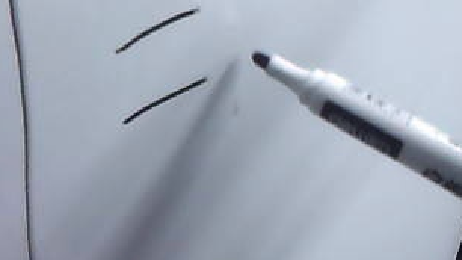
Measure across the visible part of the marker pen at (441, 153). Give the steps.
Real size ≈ 1.4 cm
Endpoints: (429, 178), (449, 138)
Apparent size = sqrt((449 - 429)^2 + (178 - 138)^2) = 45 px
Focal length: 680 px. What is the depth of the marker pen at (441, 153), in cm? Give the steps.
Distance from the camera = focal length * real size / apparent size = 680 * 1.4 / 45 = 21.2 cm
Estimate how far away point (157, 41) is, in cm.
21.0
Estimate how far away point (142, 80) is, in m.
0.214
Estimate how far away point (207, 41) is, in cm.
22.3
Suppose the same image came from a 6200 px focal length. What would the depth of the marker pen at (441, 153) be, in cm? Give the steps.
Distance from the camera = focal length * real size / apparent size = 6200 * 1.4 / 45 = 192.9 cm
